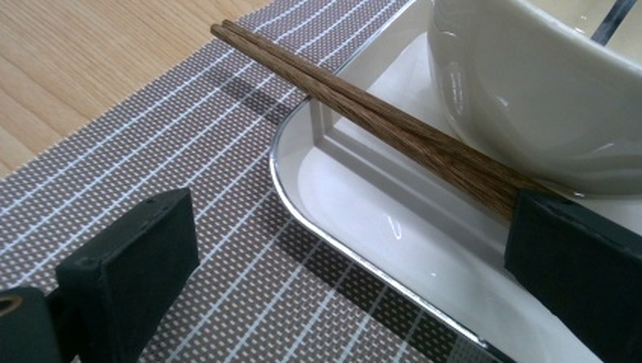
- depth from camera for the small white tray @ 364,220
In inches, please.
- around 4.5 in
- How far from the camera would you say the striped placemat @ 188,152 is in inches?
- around 4.9 in
- what is distance of the cream bowl @ 530,91 to the camera
In inches, please.
- around 3.0 in
- how about the surface at 311,115, is it farther than 10 in from the camera
- no
- Please report the distance between the lens and the surface at 376,27. In inches, please.
- around 6.8 in
- Order the surface at 418,15 and the surface at 283,294 by distance to the camera: which is closest?
- the surface at 283,294
- What's the distance from my viewpoint to the surface at 418,35 in inches?
- around 6.5 in
